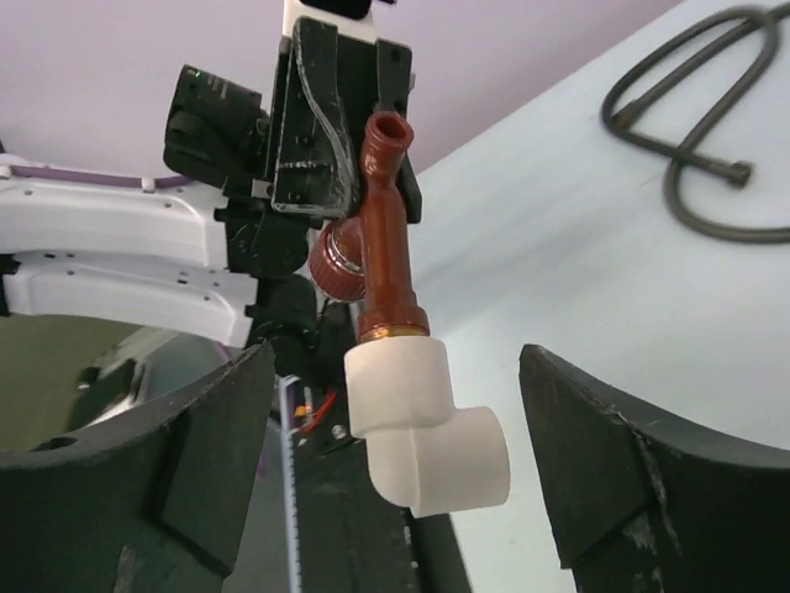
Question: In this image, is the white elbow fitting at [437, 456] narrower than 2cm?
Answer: No.

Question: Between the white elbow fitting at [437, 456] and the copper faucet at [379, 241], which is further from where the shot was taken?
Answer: The copper faucet.

